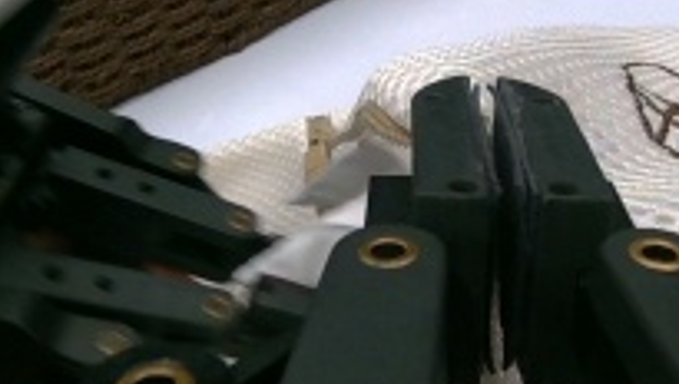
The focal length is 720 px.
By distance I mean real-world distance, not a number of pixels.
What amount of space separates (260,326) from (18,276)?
4.9cm

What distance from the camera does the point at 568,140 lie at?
8.8 cm

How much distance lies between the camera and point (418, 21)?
1.321 feet

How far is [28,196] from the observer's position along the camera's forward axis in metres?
0.17

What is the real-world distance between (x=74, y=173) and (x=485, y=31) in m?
0.27

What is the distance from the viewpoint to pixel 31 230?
0.589 ft

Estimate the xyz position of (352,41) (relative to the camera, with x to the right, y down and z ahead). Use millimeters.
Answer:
(8, -85, 400)

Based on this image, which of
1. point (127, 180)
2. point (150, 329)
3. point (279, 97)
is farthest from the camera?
point (279, 97)

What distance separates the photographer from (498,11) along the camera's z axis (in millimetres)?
397

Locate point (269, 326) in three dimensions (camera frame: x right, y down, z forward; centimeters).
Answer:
(-1.4, 2.9, 16.3)

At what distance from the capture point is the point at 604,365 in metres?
0.07

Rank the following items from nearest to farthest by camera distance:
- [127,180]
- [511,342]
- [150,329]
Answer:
[511,342], [150,329], [127,180]

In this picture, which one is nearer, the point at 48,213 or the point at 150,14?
the point at 48,213

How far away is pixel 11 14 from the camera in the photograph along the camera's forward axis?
0.469ft

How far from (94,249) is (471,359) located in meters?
0.13

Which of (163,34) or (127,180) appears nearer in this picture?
(127,180)

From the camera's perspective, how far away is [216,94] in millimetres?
382

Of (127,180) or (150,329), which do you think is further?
(127,180)

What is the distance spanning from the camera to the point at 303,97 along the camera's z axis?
0.36 meters

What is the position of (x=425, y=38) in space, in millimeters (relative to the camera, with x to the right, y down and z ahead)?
(48, -85, 389)

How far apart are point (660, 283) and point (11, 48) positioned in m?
0.13

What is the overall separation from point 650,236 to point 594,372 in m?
0.01
